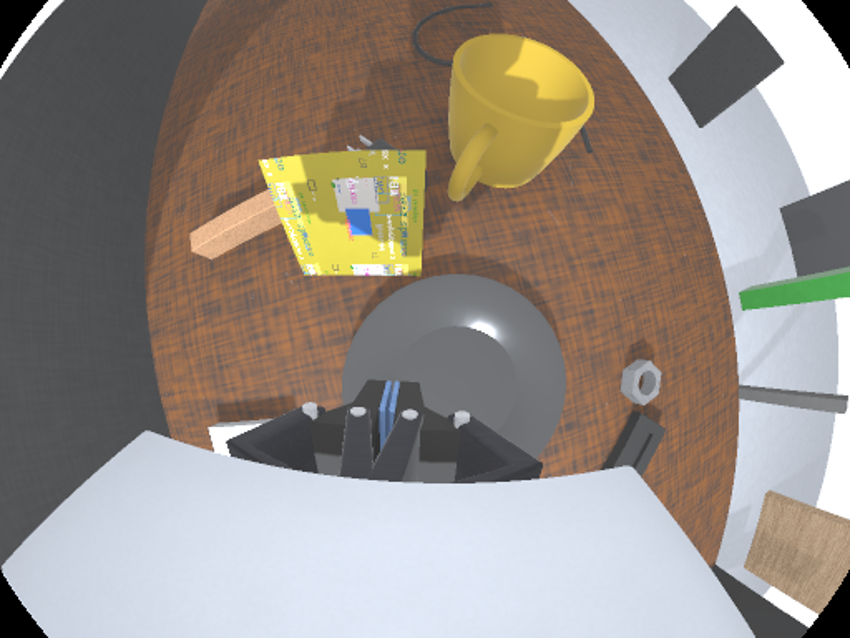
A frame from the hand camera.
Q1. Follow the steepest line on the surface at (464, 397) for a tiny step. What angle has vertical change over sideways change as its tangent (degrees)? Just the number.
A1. 0

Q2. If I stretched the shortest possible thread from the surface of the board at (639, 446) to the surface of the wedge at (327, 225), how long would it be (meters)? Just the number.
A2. 0.213

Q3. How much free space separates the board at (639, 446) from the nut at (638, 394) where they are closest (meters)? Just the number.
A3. 0.008

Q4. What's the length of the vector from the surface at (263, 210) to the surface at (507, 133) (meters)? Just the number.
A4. 0.169

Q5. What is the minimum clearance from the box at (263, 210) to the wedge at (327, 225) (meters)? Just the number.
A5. 0.013

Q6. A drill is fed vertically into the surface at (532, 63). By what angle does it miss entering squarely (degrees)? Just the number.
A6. 89

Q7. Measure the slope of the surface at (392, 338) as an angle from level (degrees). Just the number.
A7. 20

